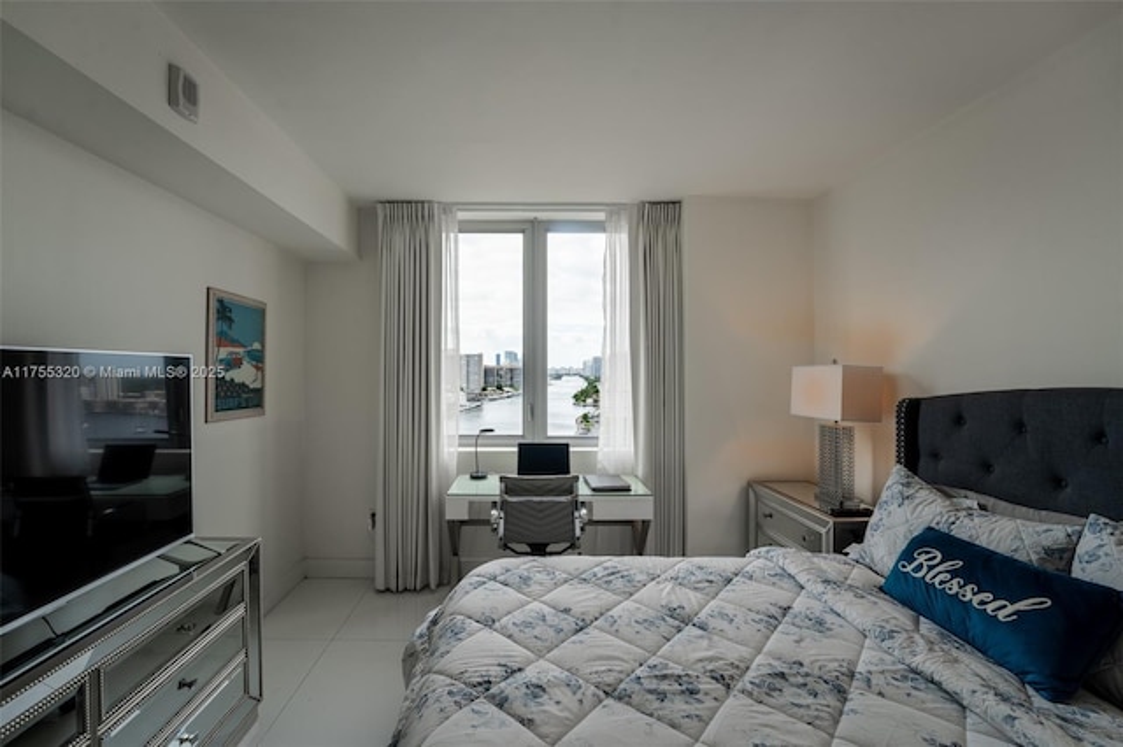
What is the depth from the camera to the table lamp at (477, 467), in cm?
331.7
